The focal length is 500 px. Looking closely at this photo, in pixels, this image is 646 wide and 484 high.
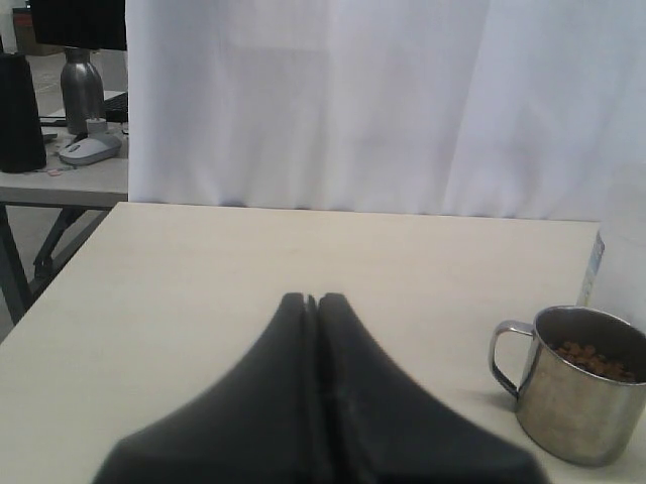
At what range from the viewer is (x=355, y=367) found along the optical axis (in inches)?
3.19

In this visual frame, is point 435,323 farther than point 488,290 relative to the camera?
No

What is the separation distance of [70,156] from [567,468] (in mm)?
780

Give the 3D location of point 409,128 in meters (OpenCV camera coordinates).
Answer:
(0.114, -0.118, 0.641)

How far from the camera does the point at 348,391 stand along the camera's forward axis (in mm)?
73

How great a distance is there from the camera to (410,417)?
6.5cm

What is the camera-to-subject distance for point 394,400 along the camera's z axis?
0.231ft

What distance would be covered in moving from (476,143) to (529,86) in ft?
0.30

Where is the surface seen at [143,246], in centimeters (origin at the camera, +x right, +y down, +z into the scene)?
(-20.4, 3.1, 57.4)

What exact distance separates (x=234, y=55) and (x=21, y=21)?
5.35 metres

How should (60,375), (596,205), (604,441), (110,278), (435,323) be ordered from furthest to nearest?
1. (596,205)
2. (110,278)
3. (435,323)
4. (60,375)
5. (604,441)

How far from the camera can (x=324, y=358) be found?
0.09 meters

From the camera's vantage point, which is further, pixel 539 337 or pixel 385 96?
pixel 385 96

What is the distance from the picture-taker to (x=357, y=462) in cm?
5.2

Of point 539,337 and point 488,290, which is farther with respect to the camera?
point 488,290

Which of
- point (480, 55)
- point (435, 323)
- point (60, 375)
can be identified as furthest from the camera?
point (480, 55)

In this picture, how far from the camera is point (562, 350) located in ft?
1.24

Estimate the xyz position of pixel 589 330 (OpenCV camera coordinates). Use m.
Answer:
(0.201, 0.083, 0.376)

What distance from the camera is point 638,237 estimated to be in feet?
1.22

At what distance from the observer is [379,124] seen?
63.8 cm

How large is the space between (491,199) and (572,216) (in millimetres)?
122

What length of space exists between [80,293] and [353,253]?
292 mm

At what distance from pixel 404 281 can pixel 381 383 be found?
0.47 m
